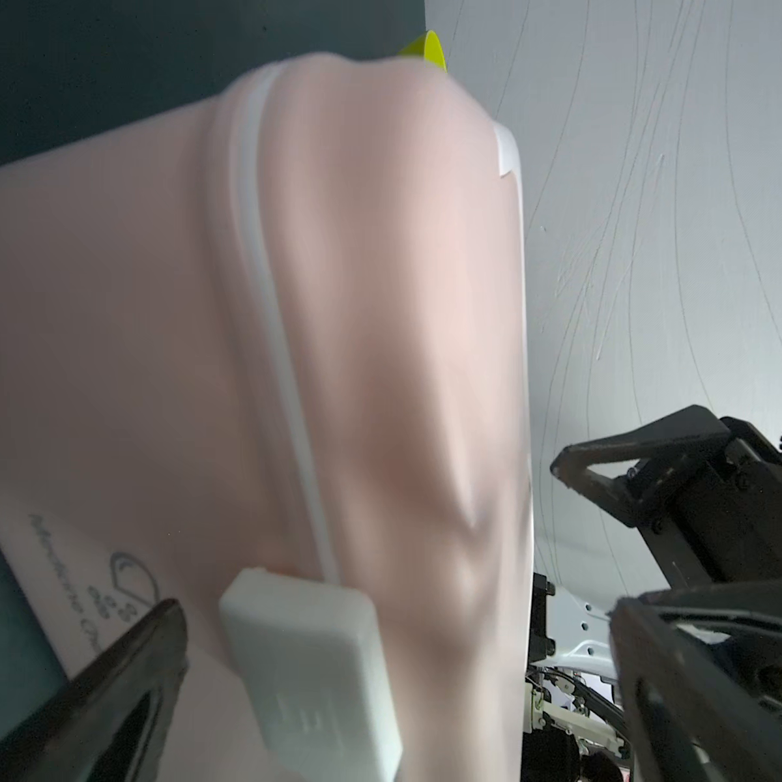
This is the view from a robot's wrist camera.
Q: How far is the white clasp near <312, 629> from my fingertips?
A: 19 mm.
